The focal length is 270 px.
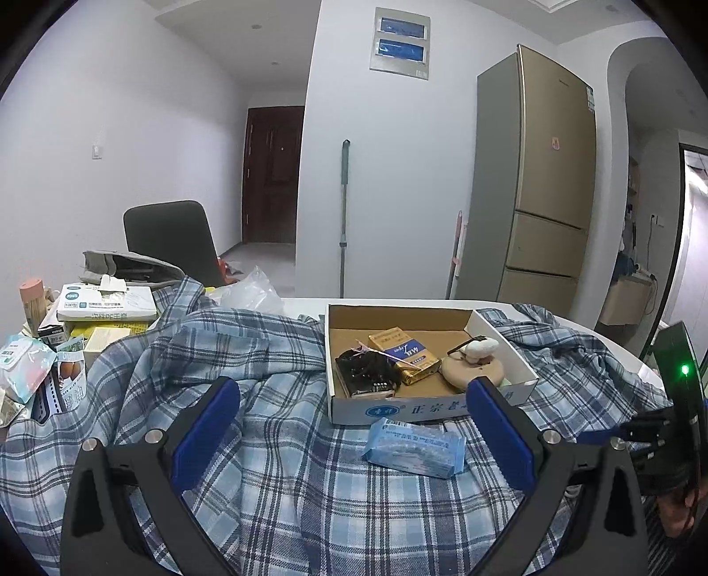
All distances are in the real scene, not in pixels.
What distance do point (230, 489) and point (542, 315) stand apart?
2.081 ft

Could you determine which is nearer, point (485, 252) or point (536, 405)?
point (536, 405)

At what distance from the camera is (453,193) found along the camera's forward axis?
1.374 meters

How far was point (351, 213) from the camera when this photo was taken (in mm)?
1397

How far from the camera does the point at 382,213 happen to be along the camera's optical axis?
4.616 ft

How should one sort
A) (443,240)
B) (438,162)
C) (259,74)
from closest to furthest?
(438,162) < (443,240) < (259,74)

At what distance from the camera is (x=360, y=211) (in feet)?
4.581

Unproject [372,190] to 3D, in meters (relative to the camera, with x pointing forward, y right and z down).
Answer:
(1.358, 0.101, -0.574)

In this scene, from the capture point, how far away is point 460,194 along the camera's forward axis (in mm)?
1378

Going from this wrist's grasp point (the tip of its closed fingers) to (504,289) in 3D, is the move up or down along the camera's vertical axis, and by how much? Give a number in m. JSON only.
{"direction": "up", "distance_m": 0.077}

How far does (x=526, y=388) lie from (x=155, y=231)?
3.450 feet

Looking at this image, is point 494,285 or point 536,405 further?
point 494,285

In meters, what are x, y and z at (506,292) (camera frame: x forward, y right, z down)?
(1.083, 0.683, -0.029)

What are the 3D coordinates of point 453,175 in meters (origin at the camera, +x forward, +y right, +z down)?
(1.336, 0.556, -0.688)

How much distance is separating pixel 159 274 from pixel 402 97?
1.421 meters

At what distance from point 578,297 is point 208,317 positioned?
1793 millimetres

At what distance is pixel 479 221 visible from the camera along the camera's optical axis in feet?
4.262

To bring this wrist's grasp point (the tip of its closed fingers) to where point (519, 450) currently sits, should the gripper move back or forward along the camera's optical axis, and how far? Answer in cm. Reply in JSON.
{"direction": "back", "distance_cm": 6.9}

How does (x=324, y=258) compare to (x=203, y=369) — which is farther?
(x=324, y=258)

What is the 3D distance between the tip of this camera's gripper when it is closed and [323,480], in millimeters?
126

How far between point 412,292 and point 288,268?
190.3 cm

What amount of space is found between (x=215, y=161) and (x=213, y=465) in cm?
342.4

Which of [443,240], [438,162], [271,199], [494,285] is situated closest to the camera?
[494,285]

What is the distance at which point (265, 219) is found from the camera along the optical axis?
12.751 feet

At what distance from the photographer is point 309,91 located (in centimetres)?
112.4

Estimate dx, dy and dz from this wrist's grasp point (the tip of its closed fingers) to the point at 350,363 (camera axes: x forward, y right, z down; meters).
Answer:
(0.153, -0.003, 0.033)

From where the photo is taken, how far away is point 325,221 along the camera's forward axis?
4.605ft
